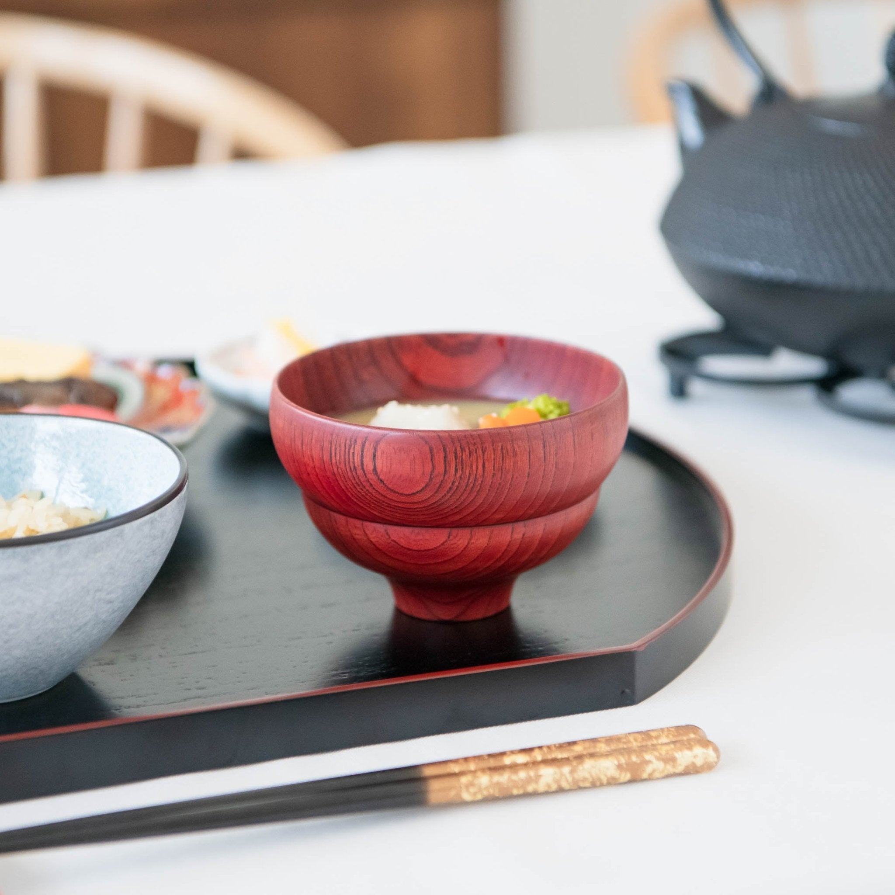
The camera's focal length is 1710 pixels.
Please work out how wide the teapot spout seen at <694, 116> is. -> 25 millimetres.
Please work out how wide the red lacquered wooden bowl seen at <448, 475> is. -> 109 millimetres.
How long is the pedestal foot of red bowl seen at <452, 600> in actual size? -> 39 millimetres.
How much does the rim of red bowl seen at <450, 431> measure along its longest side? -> 119 millimetres.
